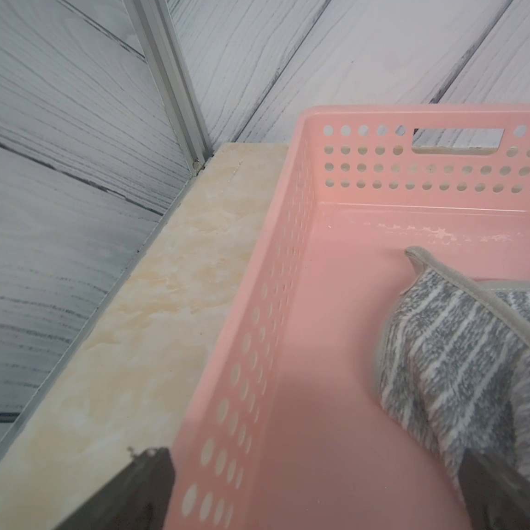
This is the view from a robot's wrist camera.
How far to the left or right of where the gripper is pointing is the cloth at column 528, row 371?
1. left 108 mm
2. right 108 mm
2. right 108 mm
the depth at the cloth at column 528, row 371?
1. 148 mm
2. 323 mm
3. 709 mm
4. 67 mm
1. 148 mm
